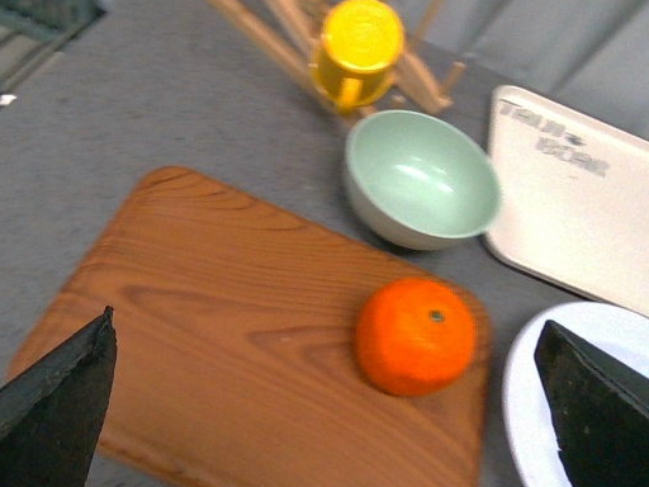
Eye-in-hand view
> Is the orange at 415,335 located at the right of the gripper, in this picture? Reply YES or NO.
YES
